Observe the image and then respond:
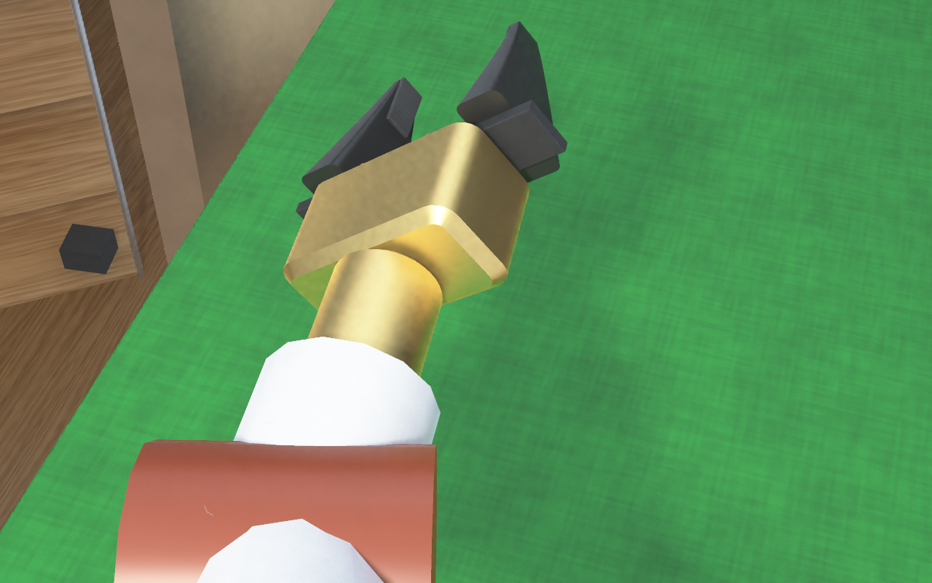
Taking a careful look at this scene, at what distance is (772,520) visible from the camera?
805 millimetres

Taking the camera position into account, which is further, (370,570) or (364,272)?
(364,272)

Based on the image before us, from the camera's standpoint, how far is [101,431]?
842mm

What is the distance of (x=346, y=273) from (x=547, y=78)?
62.7cm

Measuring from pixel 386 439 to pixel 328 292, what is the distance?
76 millimetres

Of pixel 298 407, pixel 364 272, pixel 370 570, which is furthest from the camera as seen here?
pixel 364 272

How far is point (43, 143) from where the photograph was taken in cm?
209.4

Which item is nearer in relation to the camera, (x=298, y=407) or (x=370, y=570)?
(x=370, y=570)

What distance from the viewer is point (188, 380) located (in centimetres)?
87.0

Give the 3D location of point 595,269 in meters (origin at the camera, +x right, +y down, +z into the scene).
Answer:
(0.090, -0.015, 0.939)

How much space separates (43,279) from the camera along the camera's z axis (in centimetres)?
215.8

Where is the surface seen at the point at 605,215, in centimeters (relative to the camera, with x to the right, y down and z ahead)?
(10.0, -5.5, 97.5)

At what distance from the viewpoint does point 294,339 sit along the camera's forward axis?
89.4 centimetres

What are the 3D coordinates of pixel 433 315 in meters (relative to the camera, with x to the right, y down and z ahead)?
(-0.012, 0.009, 0.486)

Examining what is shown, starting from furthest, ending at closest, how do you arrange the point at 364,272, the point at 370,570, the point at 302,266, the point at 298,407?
the point at 302,266 > the point at 364,272 > the point at 298,407 > the point at 370,570

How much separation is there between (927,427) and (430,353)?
12.57 inches

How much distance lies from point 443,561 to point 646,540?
0.395 feet

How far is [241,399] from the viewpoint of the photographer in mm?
860

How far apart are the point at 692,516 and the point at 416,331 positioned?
1.269 ft

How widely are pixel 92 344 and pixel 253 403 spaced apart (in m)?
1.711

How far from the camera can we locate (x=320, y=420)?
0.422 metres

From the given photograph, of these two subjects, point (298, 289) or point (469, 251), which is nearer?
point (469, 251)

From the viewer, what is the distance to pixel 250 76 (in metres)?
1.733
